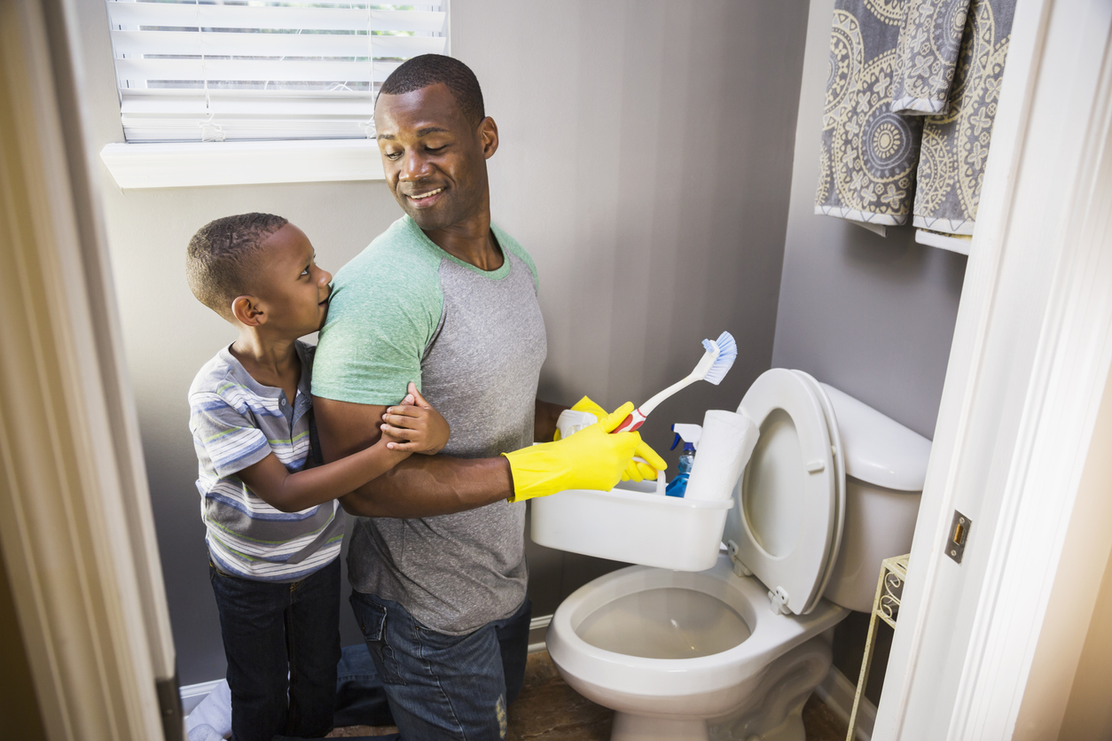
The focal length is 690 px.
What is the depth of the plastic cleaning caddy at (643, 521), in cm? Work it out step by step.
Opposite edges: (531, 504), (722, 535)
True size: about 34.2 cm
Size in pixels = sqrt((722 - 531)^2 + (535 - 504)^2) = 193 px
Distance = focal length * true size / size in pixels = 690 * 34.2 / 193 = 122.3 cm
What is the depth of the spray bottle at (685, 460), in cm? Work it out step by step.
Opposite edges: (687, 423), (679, 497)
True size: about 15.0 cm
Size in pixels = sqrt((687 - 679)^2 + (497 - 423)^2) = 74 px
Distance = focal length * true size / size in pixels = 690 * 15.0 / 74 = 139.9 cm
